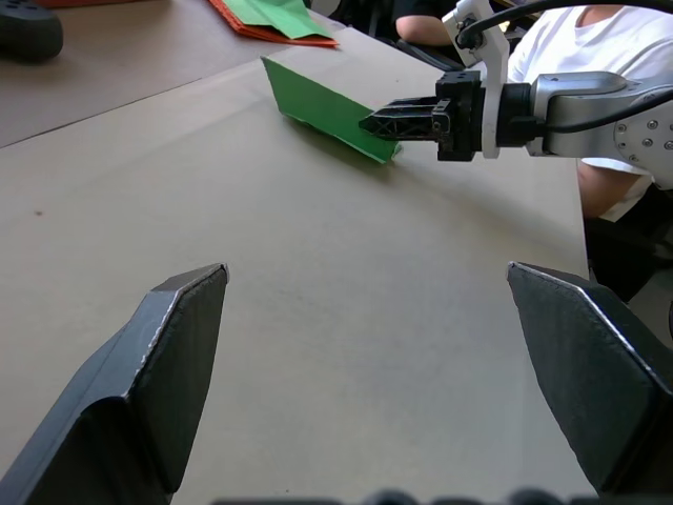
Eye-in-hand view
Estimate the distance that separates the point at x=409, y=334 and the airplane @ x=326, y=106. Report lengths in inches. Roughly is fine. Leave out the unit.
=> 8
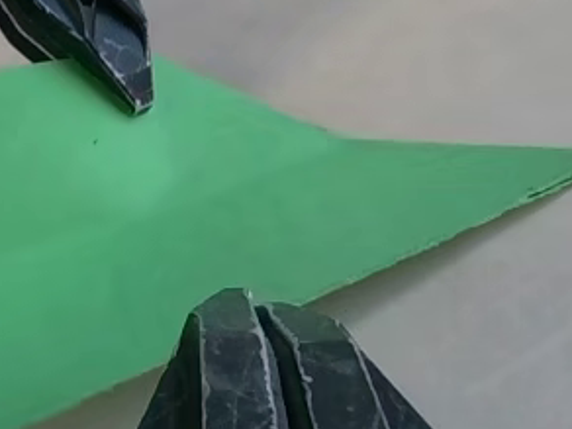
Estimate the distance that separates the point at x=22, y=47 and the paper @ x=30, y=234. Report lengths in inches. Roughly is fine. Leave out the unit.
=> 2
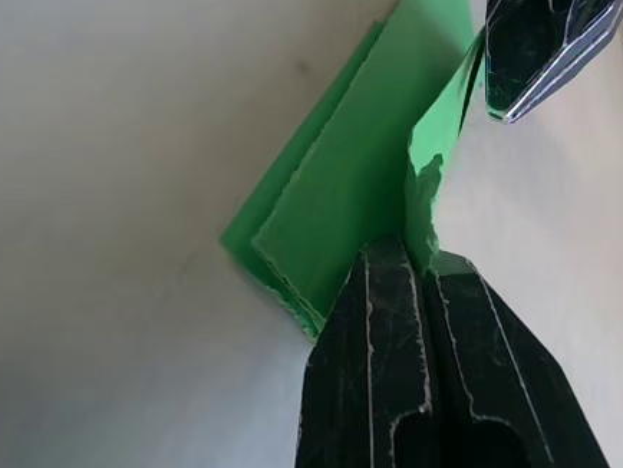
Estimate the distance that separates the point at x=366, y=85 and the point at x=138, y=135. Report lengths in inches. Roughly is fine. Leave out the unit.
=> 2
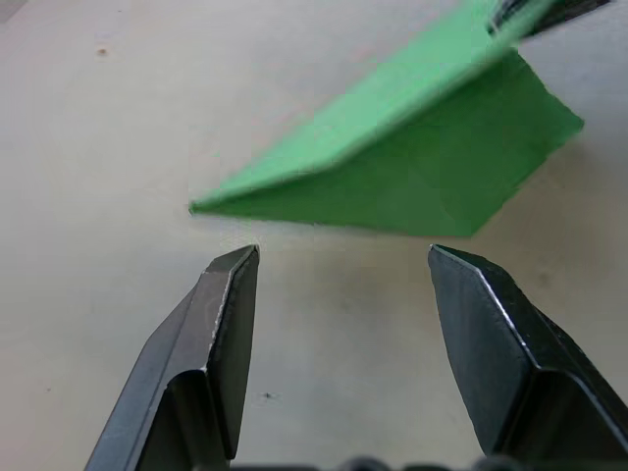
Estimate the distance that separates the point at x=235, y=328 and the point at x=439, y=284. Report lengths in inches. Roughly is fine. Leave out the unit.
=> 2
